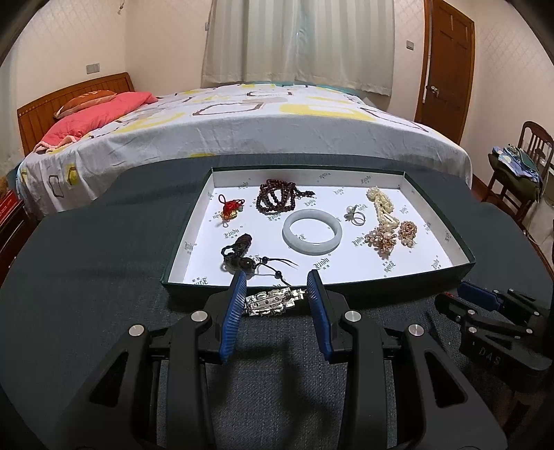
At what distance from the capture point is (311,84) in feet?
4.910

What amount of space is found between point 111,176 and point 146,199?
353mm

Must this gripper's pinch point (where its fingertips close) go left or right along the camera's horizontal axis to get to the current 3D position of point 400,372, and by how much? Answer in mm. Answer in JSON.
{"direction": "right", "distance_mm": 44}

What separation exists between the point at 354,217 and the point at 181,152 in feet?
1.440

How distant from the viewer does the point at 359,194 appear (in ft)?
1.039

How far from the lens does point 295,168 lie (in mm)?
316

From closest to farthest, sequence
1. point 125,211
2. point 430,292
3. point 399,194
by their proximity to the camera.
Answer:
point 430,292, point 125,211, point 399,194

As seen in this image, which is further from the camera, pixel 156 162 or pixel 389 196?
pixel 156 162

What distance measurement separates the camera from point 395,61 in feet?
4.255

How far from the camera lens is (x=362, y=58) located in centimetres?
129.3

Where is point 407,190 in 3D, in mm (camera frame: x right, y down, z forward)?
(222, -56, 312)

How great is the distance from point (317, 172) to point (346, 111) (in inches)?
13.85

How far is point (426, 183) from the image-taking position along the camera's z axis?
392mm

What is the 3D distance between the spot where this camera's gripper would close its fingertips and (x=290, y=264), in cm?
8.4

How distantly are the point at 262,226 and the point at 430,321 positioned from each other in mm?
219

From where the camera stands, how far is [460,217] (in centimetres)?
29.1

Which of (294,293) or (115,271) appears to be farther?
(115,271)

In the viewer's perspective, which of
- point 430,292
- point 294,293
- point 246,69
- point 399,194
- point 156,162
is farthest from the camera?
point 246,69

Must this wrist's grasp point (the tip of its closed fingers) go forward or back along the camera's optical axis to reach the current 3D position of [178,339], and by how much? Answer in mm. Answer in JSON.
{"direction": "back", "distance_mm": 70}

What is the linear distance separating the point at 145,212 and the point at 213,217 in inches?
4.66

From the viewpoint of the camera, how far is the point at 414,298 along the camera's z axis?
6.92 inches

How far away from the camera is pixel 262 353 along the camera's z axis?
5.67 inches

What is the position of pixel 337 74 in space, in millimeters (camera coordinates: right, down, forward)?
(499, -1229, 1403)

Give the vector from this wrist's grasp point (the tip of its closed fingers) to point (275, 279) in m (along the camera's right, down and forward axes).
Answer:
(-0.002, 0.019, 0.068)

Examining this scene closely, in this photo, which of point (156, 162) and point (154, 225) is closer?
point (154, 225)

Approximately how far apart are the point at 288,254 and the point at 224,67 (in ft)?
6.022

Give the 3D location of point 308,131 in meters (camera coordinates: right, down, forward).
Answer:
(0.072, -0.216, 0.466)
